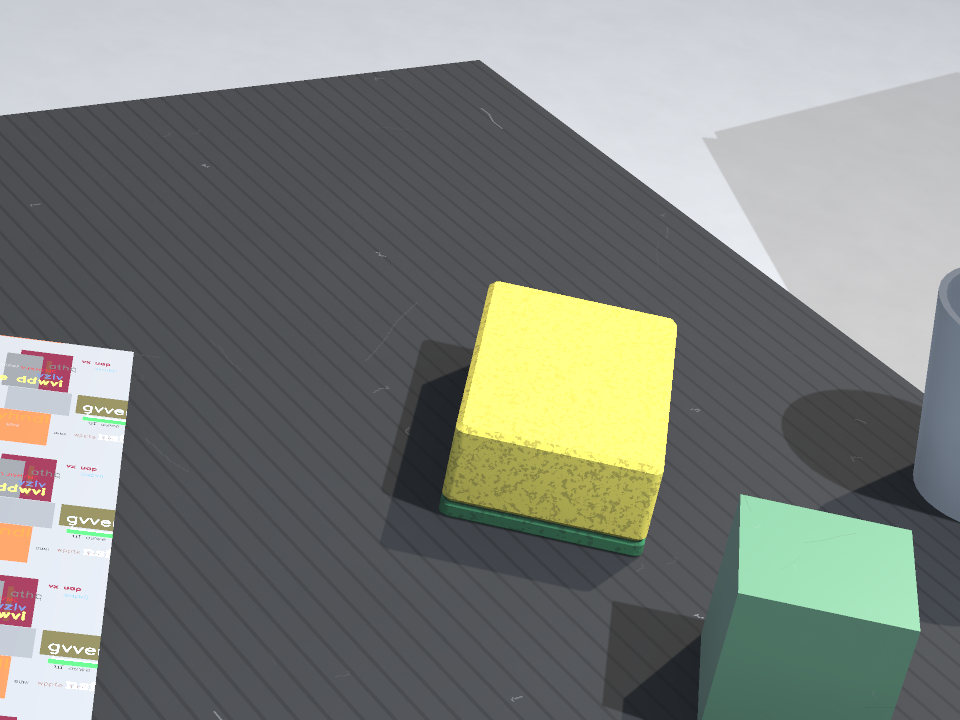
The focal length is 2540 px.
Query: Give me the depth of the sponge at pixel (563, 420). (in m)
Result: 0.89 m
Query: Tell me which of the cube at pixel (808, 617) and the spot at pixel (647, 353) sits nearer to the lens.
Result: the cube at pixel (808, 617)
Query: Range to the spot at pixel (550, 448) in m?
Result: 0.87 m
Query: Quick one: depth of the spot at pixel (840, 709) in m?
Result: 0.80 m
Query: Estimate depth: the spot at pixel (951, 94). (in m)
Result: 3.28 m
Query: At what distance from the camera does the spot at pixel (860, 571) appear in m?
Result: 0.80 m
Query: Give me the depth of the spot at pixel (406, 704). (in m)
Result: 0.80 m
